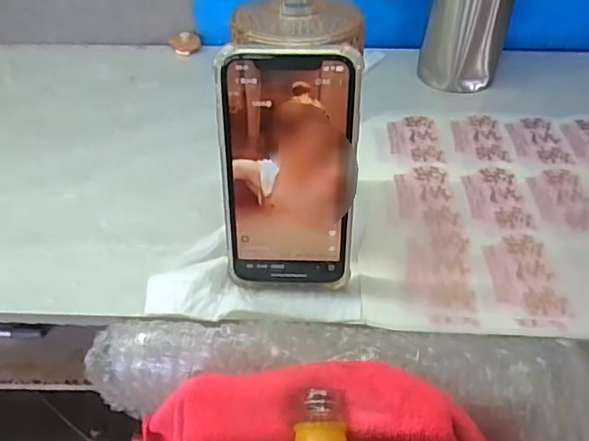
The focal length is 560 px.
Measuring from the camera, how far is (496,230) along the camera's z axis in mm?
412

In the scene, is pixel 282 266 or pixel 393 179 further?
pixel 393 179

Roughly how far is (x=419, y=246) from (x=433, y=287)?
0.133 feet

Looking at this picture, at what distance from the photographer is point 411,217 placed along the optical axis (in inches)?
16.69

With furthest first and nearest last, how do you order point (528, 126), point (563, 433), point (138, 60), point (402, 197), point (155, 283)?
point (138, 60) > point (528, 126) > point (402, 197) > point (155, 283) > point (563, 433)

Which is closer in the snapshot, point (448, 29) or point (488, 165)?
point (488, 165)

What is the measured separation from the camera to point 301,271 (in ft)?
1.196

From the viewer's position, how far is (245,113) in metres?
0.312

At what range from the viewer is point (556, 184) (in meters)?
0.455

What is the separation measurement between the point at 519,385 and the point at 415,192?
0.184 m

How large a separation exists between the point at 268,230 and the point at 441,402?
0.142 meters

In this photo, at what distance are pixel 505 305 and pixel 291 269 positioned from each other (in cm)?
14.0

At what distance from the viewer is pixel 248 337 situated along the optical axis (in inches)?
12.50

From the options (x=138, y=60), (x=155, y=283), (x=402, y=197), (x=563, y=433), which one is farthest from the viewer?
(x=138, y=60)

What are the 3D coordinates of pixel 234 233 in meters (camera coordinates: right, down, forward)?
(-0.038, 0.008, 0.351)

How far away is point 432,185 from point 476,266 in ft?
0.302

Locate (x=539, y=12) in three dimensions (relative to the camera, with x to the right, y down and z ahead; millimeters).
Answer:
(286, -243, 650)

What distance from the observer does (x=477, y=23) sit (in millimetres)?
545

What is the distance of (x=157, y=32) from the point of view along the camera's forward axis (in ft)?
2.248

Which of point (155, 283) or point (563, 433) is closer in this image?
point (563, 433)

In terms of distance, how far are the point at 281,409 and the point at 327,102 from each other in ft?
0.537

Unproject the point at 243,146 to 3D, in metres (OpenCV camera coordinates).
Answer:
(-0.030, -0.043, 0.321)

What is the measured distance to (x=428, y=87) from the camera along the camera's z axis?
59.2 cm
